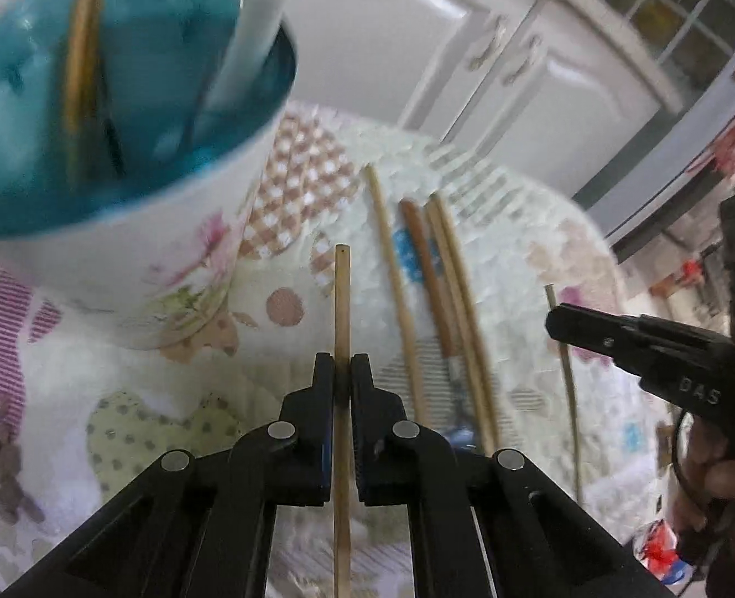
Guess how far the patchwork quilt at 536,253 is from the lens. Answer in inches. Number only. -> 11.1
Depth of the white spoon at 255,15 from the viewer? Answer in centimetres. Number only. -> 7.0
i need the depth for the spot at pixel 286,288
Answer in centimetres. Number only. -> 17.9
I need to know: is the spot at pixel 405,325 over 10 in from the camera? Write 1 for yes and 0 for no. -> 0
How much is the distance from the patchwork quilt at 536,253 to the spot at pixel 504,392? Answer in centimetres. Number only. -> 14.3
